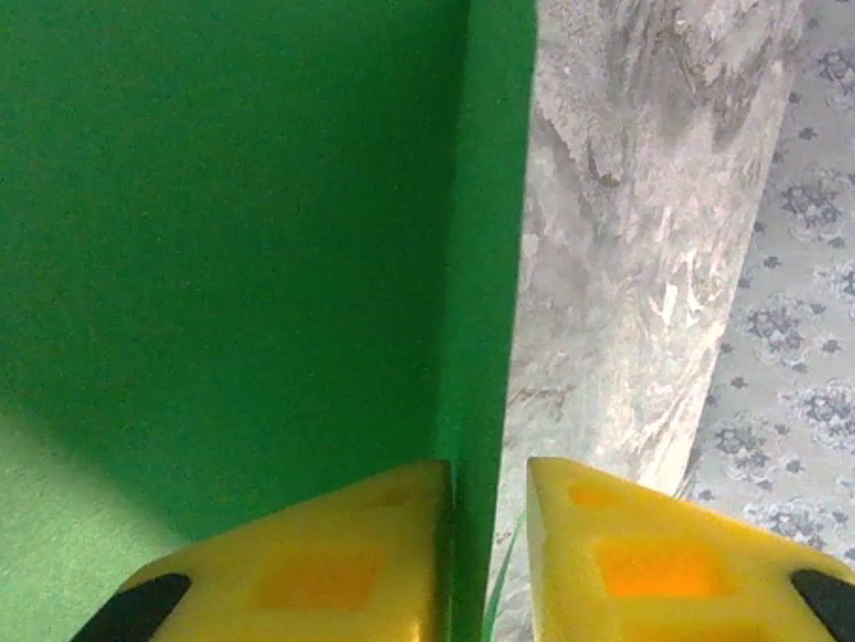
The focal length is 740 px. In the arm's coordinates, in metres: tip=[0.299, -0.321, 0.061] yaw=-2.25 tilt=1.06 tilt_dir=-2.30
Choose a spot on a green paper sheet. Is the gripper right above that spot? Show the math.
Green paper sheet: pixel (212, 172)
Going straight down, the gripper lands at: (253, 393)
Offset right in the image ≈ 0.001 m
Offset up in the image ≈ 0.035 m
Image right, in the arm's axes = (cos(yaw), sin(yaw)) = (cos(-2.25), sin(-2.25)) = (-0.628, -0.778)
Image up, in the arm's axes = (-sin(yaw), cos(yaw)) = (0.778, -0.628)
Move = offset right × image right + offset up × image up = 0.001 × (-0.628, -0.778) + 0.035 × (0.778, -0.628) = (0.027, -0.023) m
New position = tip + move = (0.299, -0.321) + (0.027, -0.023) = (0.326, -0.344) m
Length of the move = √(0.027² + (-0.023)²) = 0.035 m
Lined up (within 0.02 m)? 0.035 ≥ 0.02, so no
